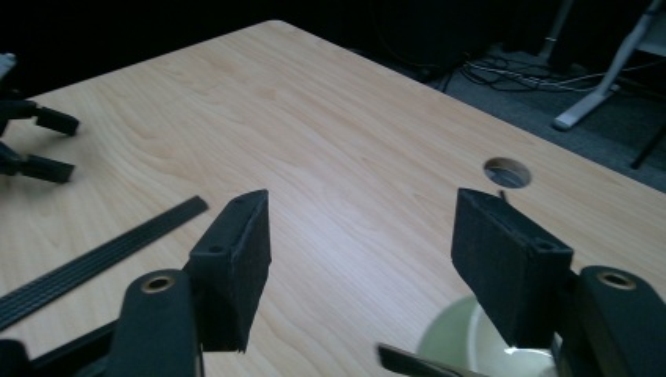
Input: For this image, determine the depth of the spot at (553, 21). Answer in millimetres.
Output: 1880 mm.
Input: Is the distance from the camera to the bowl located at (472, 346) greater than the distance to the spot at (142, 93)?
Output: No.
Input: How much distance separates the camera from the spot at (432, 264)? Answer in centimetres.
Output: 29 cm.
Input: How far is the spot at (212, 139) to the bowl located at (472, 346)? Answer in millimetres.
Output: 358 mm.
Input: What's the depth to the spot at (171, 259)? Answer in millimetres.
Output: 300 mm.
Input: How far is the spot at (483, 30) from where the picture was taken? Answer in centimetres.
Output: 186 cm.
